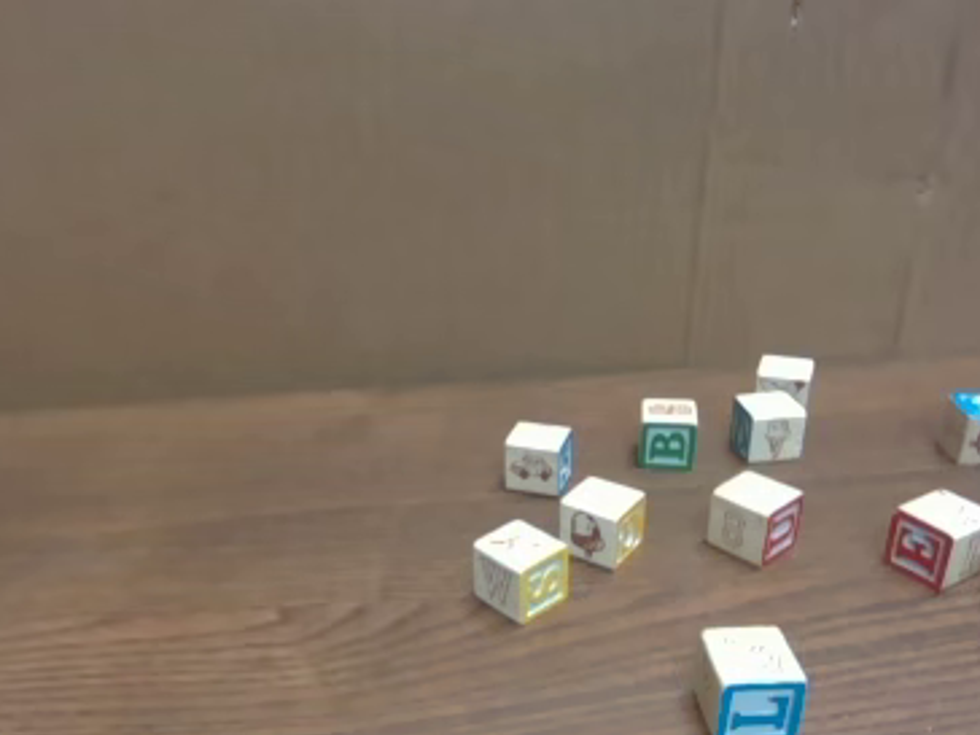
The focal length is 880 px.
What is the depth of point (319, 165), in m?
0.579
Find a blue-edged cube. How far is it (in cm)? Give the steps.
Position in the image: (752, 682)
Opposite edges: (704, 686), (806, 686)
Size in pixels = 806 − 704 = 102 px
Actual size ≈ 3.4 cm
Depth = focal length × actual size ÷ size in pixels = 880 × 3.4 ÷ 102 = 29.3 cm
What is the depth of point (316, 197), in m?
0.590
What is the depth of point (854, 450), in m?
0.502
